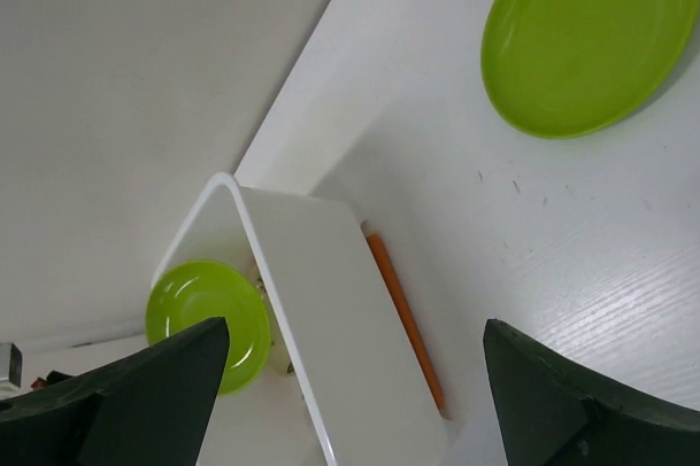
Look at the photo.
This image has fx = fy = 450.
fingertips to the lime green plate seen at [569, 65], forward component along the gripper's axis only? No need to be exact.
10 inches
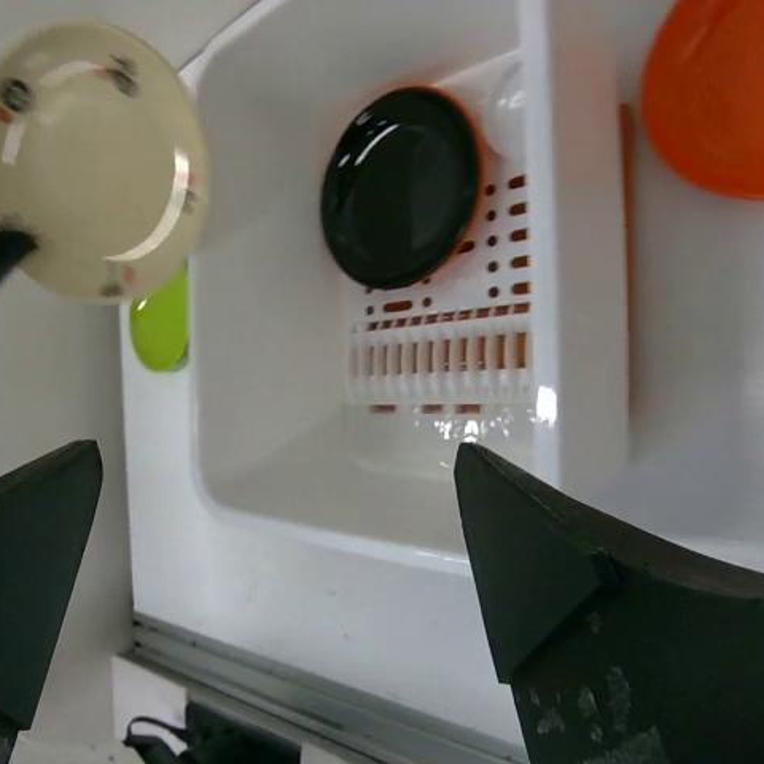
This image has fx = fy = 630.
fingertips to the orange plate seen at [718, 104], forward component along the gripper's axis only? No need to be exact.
11 inches
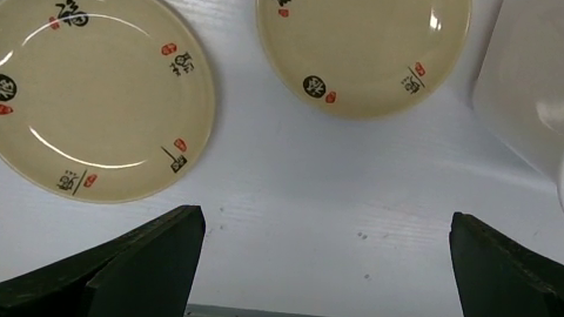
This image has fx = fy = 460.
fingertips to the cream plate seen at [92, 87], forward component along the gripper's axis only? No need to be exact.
6 inches
